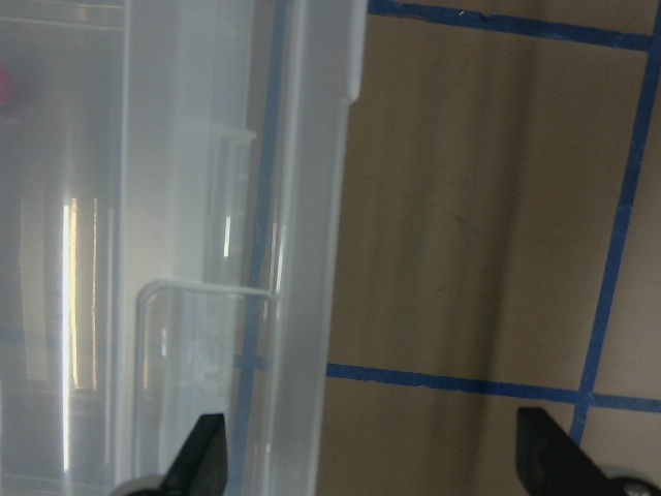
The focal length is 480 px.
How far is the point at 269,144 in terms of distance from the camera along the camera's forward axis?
309 mm

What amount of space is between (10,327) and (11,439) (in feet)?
0.278

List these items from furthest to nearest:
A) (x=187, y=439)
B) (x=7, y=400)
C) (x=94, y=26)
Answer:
(x=7, y=400), (x=94, y=26), (x=187, y=439)

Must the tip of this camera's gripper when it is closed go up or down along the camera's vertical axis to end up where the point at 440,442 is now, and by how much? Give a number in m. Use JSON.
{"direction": "down", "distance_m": 0.083}

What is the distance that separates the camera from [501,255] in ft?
1.064

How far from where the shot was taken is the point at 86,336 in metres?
0.328

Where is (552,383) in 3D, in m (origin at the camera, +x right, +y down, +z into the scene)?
(0.155, 0.096, 0.340)

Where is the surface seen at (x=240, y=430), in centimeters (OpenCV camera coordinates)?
(-6.6, 12.9, 34.0)

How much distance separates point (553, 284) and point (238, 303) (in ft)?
0.705

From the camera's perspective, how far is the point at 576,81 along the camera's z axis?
0.306 metres

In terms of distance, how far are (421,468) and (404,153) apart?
0.741ft

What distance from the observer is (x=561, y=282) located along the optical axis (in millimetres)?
328

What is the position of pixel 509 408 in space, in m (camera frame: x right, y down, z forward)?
(0.126, 0.115, 0.342)

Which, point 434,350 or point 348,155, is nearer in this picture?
point 348,155

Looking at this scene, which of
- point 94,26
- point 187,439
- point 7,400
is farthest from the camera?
point 7,400

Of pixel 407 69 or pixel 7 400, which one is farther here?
pixel 7 400

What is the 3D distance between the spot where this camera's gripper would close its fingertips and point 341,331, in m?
0.172

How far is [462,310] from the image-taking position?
1.084 feet

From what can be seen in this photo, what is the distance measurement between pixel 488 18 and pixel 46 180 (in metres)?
0.300

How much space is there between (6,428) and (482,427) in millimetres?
340

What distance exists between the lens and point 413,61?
30.3cm

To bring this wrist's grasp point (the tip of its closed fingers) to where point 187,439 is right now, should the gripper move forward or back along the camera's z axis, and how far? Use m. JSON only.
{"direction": "back", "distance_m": 0.031}

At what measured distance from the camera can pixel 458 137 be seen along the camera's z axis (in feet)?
1.021

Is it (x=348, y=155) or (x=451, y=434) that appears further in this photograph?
(x=451, y=434)

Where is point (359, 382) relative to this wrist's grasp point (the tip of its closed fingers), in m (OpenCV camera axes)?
(0.007, 0.037, 0.178)

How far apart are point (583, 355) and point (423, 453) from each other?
13.2 cm

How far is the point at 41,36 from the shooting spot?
29.7cm
